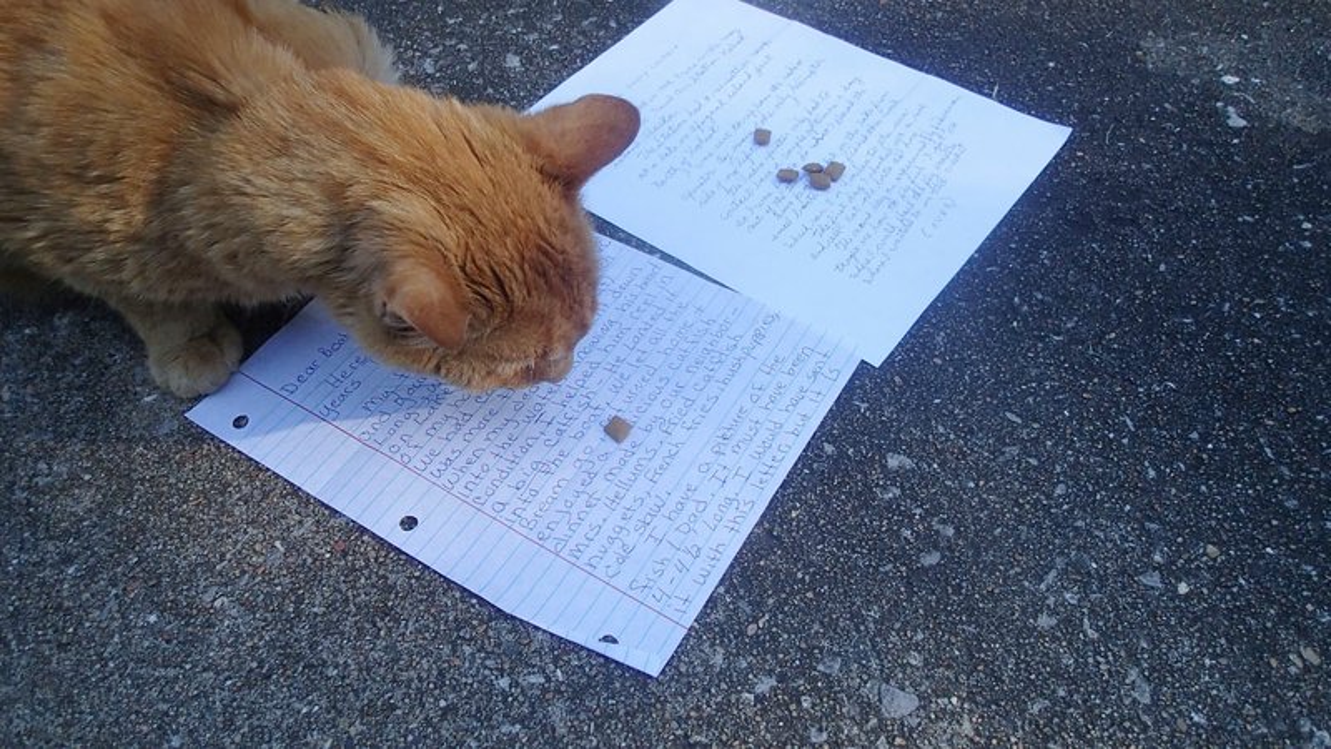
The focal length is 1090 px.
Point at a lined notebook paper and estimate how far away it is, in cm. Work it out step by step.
Pixel: (558, 453)
Edge pixels: (198, 423), (802, 448)
Size in the image = √((802 - 198)² + (448 - 423)²) = 605 px
Actual size ≈ 30.3 cm
Depth = focal length · actual size / size in the image = 1090 · 30.3 / 605 = 54.6 cm
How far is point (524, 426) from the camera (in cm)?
55.6
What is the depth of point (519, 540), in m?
0.520
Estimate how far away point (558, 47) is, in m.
0.712
